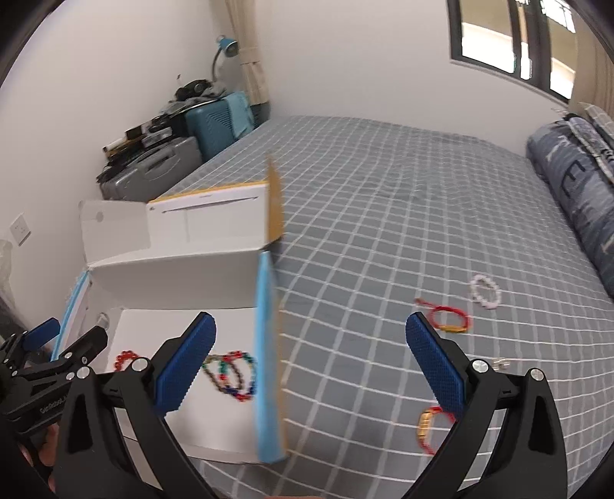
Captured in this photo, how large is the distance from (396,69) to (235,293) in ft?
3.745

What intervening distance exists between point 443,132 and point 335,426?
118.6cm

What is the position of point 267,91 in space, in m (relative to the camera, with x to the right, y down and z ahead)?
(-0.257, -0.870, 1.073)

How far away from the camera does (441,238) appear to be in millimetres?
471

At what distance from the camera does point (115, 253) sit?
0.348 m

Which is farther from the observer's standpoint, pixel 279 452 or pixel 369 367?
pixel 369 367

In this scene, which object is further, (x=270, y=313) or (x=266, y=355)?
(x=270, y=313)

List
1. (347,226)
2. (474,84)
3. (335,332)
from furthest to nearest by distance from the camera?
(474,84) → (347,226) → (335,332)

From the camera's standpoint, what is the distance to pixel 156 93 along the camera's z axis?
0.763 metres

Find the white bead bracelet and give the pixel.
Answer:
(486, 292)

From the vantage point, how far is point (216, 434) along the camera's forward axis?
21.1cm

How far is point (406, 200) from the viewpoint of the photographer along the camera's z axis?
59.8 cm

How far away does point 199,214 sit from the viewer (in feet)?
1.607

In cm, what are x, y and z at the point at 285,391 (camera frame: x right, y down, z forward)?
(-3.7, 18.1, 26.4)

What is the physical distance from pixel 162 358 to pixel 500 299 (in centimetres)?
47.7

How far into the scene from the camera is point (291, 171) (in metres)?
0.760

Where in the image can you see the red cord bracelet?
(451,321)

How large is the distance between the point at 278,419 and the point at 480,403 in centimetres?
22.1

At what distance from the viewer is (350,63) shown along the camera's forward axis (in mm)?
873

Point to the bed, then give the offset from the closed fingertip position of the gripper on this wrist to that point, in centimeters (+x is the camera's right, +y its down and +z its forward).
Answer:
(383, 200), offset (18.5, -17.0, 47.3)
